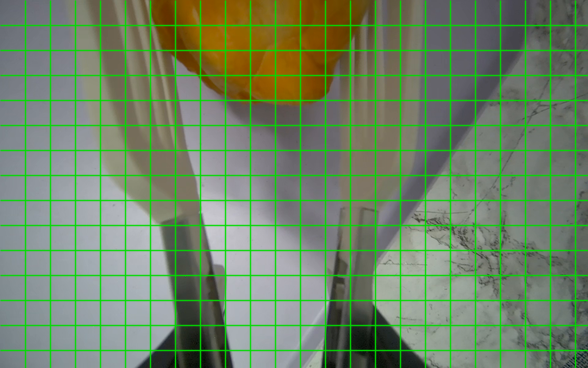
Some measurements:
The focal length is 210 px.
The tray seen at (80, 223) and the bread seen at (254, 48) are 14.1 centimeters apart.
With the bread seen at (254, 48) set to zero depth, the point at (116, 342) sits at 8.8 centimeters.
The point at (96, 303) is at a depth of 13.7 centimeters.
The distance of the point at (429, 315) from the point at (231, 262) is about 20.3 centimeters.
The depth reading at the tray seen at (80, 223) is 12.1 centimeters.
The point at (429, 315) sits 20.3 centimeters from the camera.
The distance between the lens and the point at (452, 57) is 12.9 centimeters.
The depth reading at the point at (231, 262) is 14.4 centimeters.
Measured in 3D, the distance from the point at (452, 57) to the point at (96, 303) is 27.5 centimeters.
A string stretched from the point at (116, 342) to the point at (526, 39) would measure 34.3 centimeters.
